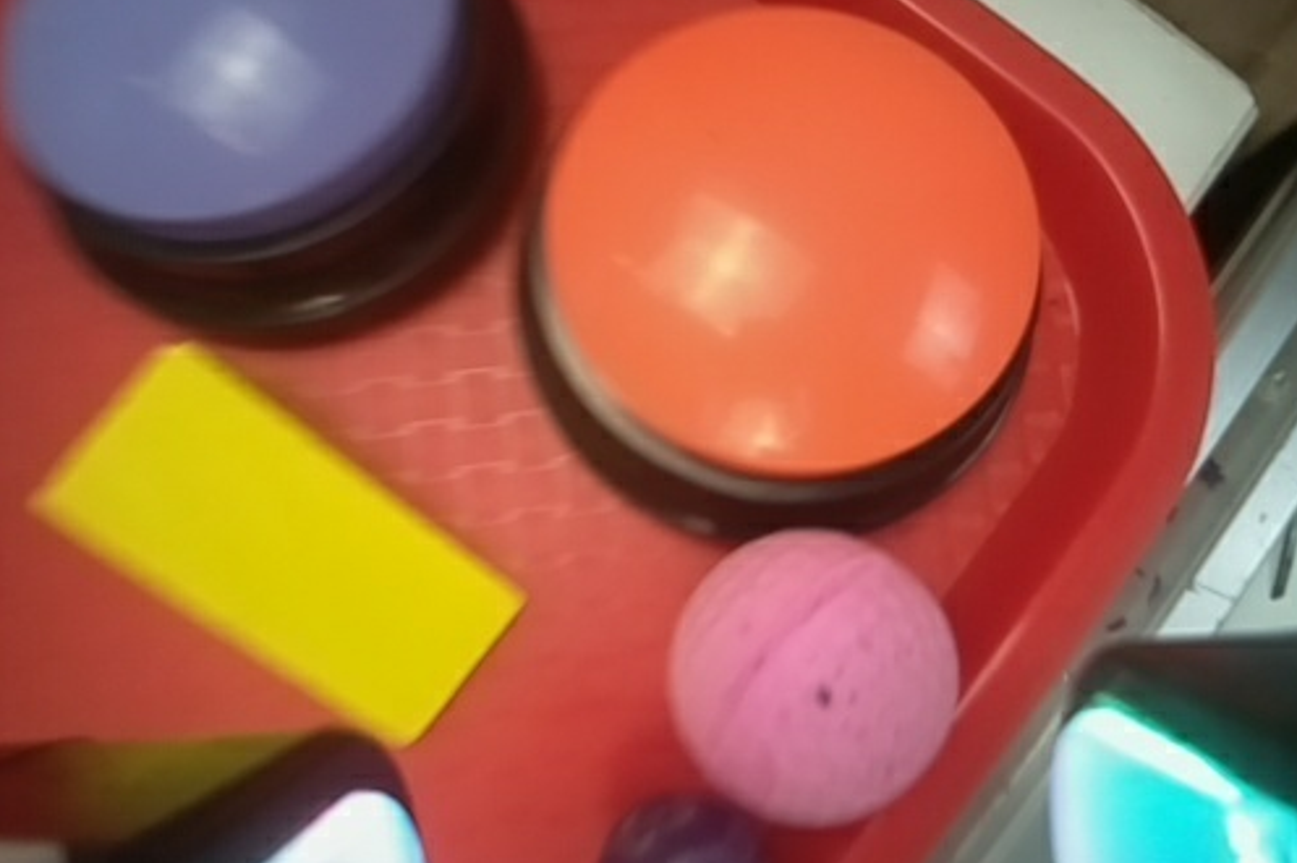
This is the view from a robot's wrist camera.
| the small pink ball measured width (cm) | 3.9 |
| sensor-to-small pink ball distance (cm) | 10.8 |
